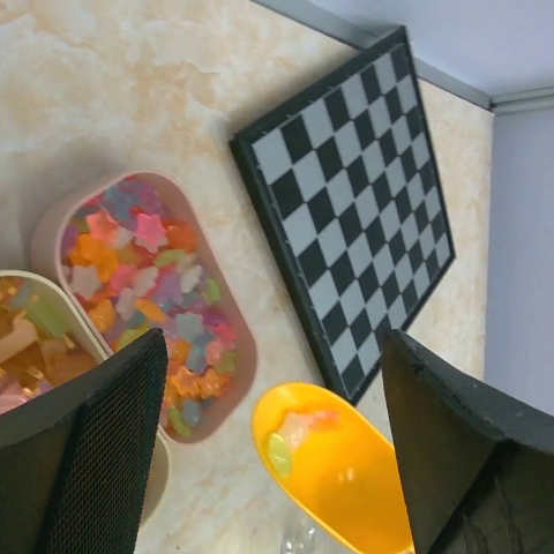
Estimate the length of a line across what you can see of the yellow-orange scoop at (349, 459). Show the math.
Physical size ≈ 5.7 cm
Opposite edges: (303, 508), (377, 430)
Size in pixels = √((377 − 303)² + (508 − 430)²) = 108 px
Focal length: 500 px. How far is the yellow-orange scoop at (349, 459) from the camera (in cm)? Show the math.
Distance from the camera = focal length × physical size / size in pixels = 500 × 5.7 / 108 = 26.4 cm
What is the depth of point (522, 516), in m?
0.066
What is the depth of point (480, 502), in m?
0.079
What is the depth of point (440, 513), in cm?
9.8
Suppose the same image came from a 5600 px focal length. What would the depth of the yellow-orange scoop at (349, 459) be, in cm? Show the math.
Distance from the camera = focal length × physical size / size in pixels = 5600 × 5.7 / 108 = 295.6 cm
